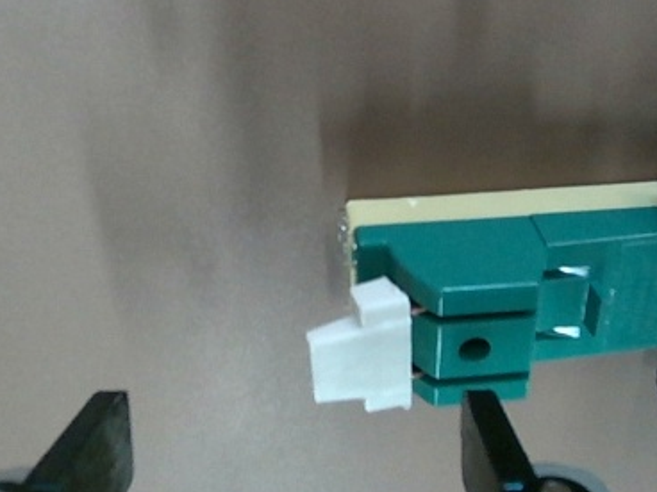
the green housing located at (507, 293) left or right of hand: right
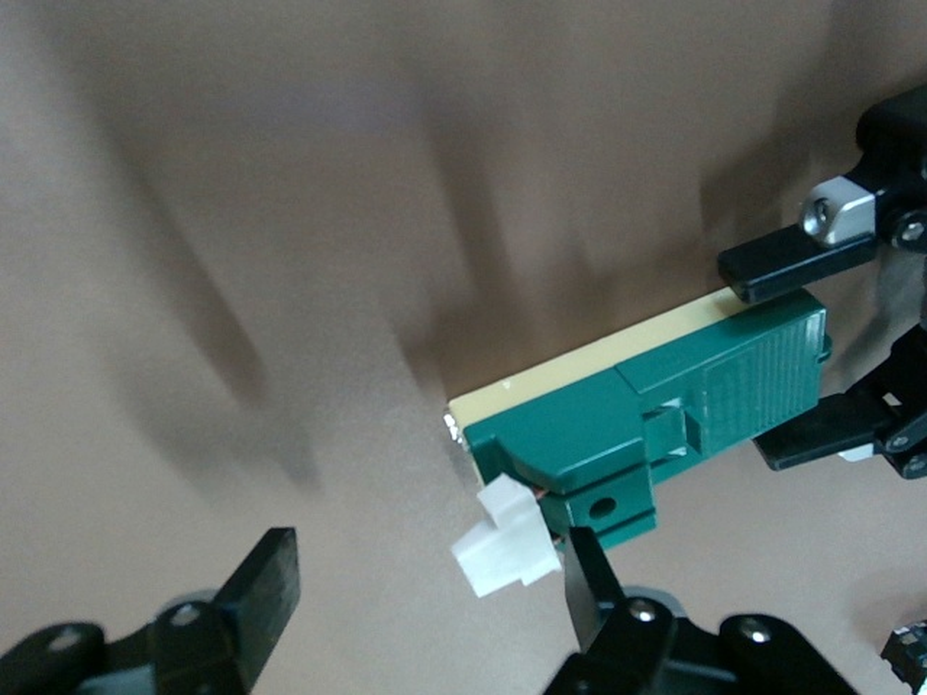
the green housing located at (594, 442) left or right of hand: right
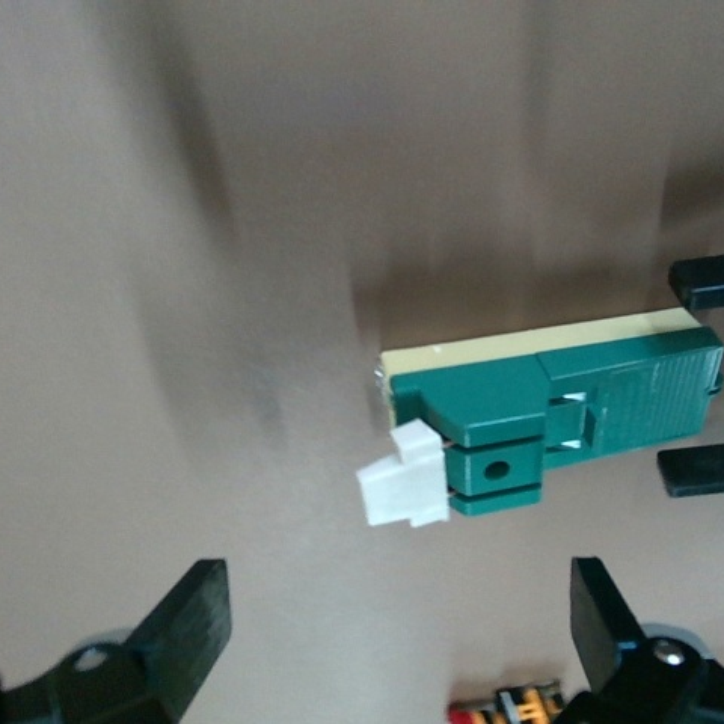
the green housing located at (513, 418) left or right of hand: right
